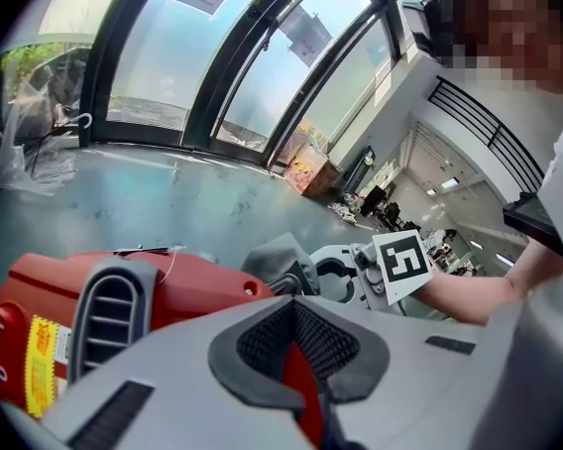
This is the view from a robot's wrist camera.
<question>Roughly how far is the spot at pixel (313, 95) from the spot at pixel (318, 96) in the actual scene, in metres? Just the number.</question>
<answer>0.23</answer>
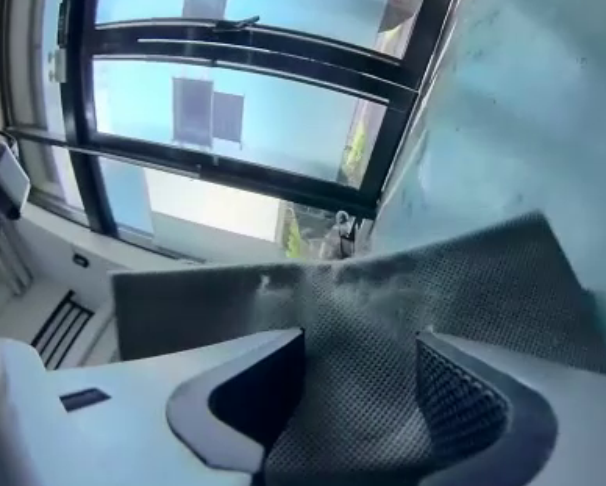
<question>Roughly how far is the spot at pixel (413, 58) from the spot at pixel (494, 78) in the actual scene, in metres? Just the number.</question>
<answer>0.73</answer>
